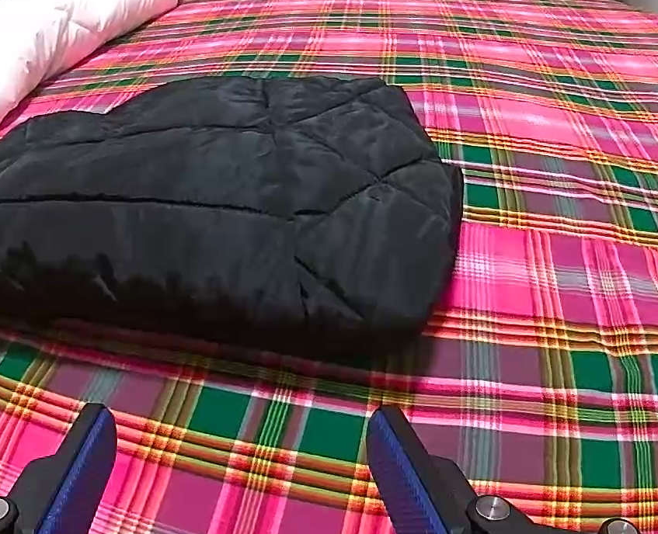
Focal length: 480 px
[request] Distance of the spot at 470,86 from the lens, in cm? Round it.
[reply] Approx. 64 cm
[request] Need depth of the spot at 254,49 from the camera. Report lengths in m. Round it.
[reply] Approx. 0.79 m
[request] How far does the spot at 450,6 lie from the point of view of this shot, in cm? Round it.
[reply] Approx. 94 cm
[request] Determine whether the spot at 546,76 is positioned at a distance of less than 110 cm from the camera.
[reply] Yes
